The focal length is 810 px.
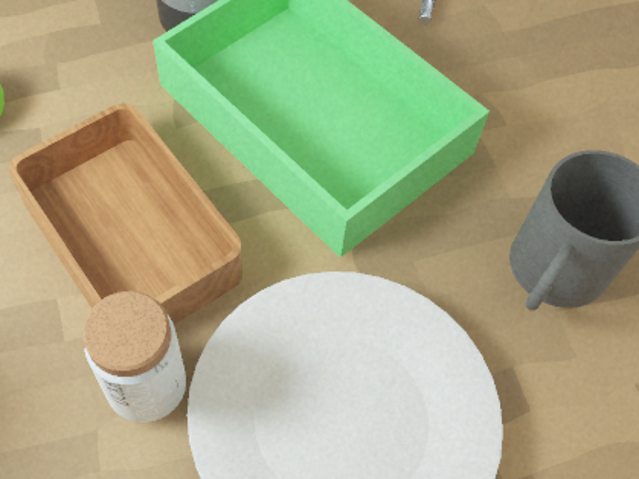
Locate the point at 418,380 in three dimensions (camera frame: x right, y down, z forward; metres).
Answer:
(0.073, 0.105, 0.610)

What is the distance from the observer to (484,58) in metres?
0.782

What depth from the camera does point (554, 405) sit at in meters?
0.612

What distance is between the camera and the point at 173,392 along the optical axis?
56.1 cm

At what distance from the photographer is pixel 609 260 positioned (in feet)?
1.927

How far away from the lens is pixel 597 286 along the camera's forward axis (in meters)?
0.625

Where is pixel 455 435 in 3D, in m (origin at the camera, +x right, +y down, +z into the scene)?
(0.096, 0.140, 0.585)

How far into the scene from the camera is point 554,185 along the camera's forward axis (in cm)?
63.1

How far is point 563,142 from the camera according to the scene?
0.736m

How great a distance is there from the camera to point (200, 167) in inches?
27.62

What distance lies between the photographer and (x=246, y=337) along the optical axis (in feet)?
1.989

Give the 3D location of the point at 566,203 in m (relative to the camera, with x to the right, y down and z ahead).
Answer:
(0.195, -0.028, 0.665)
